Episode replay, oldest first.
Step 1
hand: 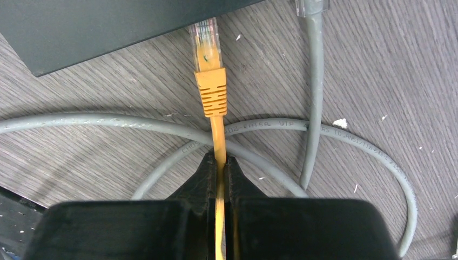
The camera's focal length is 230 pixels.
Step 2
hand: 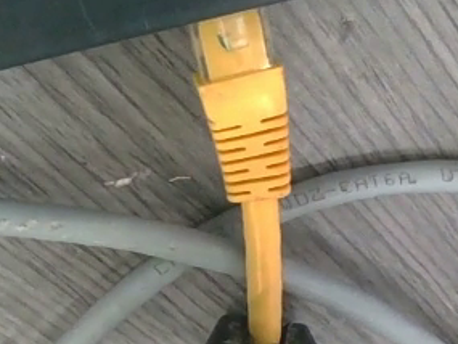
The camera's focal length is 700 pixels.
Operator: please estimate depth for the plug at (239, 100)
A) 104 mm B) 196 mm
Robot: A
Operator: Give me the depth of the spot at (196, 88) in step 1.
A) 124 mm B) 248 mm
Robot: A
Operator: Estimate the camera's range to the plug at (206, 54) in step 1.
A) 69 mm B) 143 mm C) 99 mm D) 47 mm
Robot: C
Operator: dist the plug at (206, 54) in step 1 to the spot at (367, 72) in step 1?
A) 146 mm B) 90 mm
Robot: B
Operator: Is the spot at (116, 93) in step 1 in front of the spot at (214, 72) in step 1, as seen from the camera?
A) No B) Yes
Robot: A
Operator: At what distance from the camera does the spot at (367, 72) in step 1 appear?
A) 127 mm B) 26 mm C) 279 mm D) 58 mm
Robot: A
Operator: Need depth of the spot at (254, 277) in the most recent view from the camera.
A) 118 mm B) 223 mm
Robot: A
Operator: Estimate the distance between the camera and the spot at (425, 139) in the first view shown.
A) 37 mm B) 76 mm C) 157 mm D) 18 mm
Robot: C
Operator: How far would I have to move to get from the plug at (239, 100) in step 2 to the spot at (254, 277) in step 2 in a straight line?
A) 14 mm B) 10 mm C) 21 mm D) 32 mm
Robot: D
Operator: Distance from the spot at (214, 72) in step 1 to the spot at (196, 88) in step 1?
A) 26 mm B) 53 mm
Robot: A
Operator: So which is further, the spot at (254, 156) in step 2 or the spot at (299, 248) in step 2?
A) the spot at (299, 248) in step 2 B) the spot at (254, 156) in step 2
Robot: A
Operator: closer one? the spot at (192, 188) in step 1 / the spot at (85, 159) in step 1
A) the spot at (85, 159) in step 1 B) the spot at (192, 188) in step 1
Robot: B
